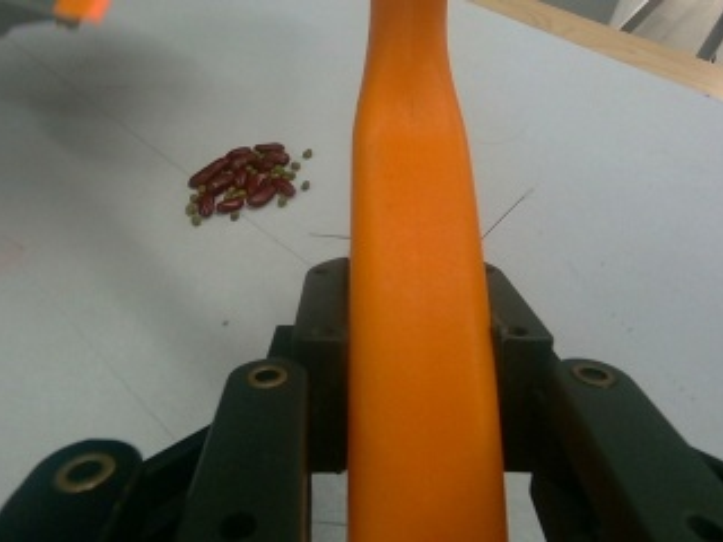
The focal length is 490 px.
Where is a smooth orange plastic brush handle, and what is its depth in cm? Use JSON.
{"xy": [425, 461], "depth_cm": 6.9}
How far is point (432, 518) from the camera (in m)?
0.066
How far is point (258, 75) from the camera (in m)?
0.331
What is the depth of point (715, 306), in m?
0.228
